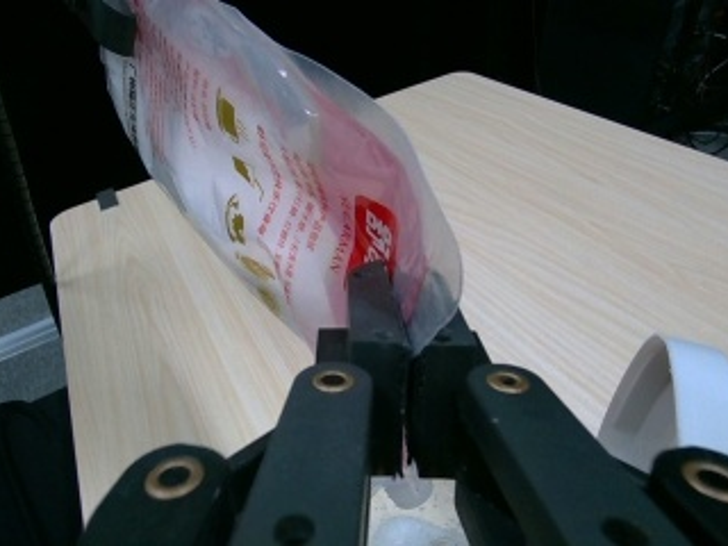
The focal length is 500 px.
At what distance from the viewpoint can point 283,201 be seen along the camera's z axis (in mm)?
138

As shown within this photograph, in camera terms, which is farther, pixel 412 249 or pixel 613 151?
pixel 613 151

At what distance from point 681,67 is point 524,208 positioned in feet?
5.011

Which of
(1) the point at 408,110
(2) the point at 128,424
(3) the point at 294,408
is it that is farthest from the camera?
(1) the point at 408,110

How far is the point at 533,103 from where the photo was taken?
618 millimetres

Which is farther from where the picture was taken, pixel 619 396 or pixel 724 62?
pixel 724 62

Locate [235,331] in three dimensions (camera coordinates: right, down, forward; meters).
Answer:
(-0.100, 0.045, 0.379)

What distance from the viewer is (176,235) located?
0.491 meters

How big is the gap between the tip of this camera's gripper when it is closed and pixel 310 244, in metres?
0.035

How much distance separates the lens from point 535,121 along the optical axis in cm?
58.2

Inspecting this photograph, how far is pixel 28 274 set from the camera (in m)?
1.294

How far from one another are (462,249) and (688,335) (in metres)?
0.170

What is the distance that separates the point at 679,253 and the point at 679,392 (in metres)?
0.342

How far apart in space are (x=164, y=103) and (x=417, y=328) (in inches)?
5.12

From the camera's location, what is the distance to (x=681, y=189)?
44.9cm

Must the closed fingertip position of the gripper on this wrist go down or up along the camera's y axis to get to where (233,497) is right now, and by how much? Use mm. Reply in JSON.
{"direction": "down", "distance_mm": 20}

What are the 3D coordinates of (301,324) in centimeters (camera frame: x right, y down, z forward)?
(-2.1, 1.7, 16.1)

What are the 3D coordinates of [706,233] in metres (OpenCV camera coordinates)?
(0.273, -0.032, 0.402)

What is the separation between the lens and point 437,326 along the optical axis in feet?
0.283

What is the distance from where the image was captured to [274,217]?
0.475 feet

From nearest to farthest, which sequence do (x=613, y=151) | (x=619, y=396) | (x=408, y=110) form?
(x=619, y=396) → (x=613, y=151) → (x=408, y=110)

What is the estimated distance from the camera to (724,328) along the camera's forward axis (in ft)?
1.084

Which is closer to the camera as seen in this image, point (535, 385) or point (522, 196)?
point (535, 385)

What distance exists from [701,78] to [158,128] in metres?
1.972

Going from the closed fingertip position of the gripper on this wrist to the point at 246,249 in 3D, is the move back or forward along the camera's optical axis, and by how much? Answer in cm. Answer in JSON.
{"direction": "forward", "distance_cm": 4.8}

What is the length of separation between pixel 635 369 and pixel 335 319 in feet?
0.271

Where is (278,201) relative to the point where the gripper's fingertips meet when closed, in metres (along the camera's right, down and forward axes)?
(-0.029, -0.027, 0.027)
